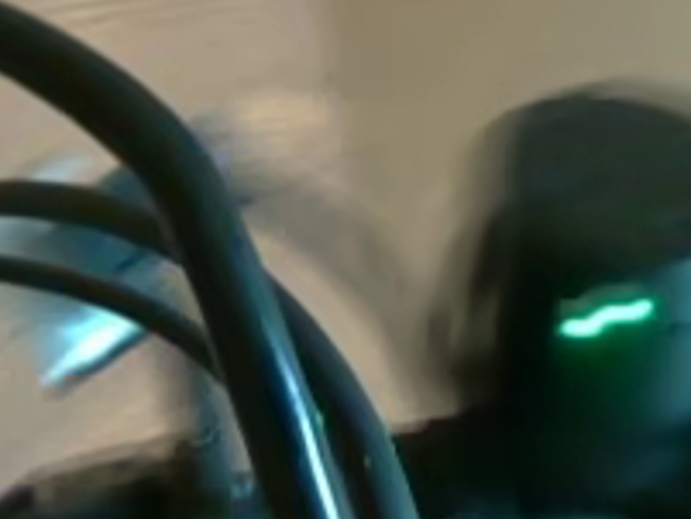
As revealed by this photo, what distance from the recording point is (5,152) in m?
0.584

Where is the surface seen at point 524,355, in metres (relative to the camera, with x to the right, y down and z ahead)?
(0.034, 0.018, 0.213)

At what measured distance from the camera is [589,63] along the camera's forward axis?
0.889 meters

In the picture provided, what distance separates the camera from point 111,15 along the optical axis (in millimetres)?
681

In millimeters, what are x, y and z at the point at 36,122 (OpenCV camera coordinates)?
(-166, -75, 609)

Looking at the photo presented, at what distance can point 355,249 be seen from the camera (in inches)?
38.52

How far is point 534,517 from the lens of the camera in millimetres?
233

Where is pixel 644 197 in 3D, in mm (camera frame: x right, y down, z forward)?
(56, -12, 206)

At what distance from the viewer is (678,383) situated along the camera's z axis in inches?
8.20

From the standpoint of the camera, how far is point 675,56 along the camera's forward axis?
0.863 meters

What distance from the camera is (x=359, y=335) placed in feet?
3.178

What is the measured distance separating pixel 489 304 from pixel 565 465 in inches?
1.45

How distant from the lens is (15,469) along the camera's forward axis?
568 mm
